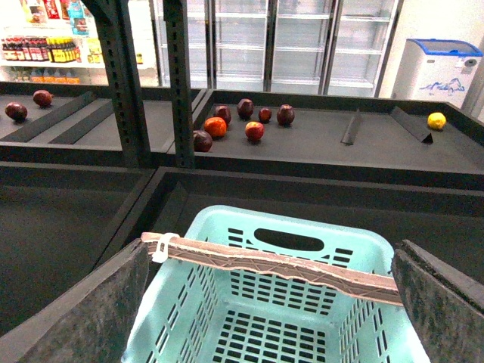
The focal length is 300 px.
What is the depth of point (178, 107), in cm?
75.1
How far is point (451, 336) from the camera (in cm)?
7.5
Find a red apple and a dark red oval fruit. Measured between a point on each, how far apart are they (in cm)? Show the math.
Red apple: at (254, 128), depth ≈ 120.3 cm
Dark red oval fruit: at (246, 105), depth ≈ 144.6 cm
Gap across the image ≈ 16.0 cm
Depth gap = 144.6 - 120.3 = 24.3 cm
Distance = √(gap across the image² + depth gap²) = √(16.0² + 24.3²) = 29.1 cm
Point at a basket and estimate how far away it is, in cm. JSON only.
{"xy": [202, 314], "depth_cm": 47.2}
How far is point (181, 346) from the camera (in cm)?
40.0
